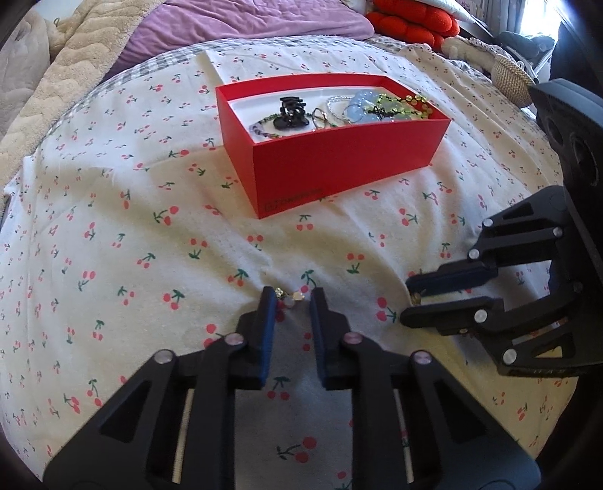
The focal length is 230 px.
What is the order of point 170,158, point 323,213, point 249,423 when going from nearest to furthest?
1. point 249,423
2. point 323,213
3. point 170,158

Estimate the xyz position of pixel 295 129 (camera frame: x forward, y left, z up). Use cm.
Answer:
(14.5, -0.2, 7.3)

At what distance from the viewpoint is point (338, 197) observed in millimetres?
152

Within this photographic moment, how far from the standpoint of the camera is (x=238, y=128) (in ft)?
0.374

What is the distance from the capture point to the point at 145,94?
20.6 cm

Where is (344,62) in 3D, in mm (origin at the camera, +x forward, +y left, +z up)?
(299, -88, 292)

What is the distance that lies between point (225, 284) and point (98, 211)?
0.418 ft

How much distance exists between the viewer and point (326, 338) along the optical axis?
80mm

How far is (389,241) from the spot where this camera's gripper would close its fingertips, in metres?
0.070

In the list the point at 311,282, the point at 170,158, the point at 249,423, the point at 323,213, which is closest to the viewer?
the point at 249,423

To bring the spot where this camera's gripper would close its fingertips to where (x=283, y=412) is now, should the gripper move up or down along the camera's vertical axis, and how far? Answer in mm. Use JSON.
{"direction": "down", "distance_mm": 43}

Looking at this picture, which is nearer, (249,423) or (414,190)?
(249,423)

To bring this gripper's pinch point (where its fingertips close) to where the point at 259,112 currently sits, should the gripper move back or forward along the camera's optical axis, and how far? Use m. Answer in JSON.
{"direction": "forward", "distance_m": 0.022}

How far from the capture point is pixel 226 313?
0.106 m

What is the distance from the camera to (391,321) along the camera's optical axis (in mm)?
112

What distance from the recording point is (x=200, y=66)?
0.229 meters

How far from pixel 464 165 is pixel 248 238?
0.230m

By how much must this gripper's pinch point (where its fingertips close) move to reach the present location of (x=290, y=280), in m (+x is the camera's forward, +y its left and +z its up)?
(-0.010, 0.000, 0.012)

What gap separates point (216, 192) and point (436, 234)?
0.158 meters

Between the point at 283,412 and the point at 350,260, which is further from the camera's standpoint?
the point at 350,260

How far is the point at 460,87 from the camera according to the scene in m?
0.312

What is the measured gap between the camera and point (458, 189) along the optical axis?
0.539ft

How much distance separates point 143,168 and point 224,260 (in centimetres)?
11.5

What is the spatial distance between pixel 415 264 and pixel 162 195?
0.548ft

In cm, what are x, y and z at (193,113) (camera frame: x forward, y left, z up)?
(20.5, 10.4, 13.1)

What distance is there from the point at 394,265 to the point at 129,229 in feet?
0.558
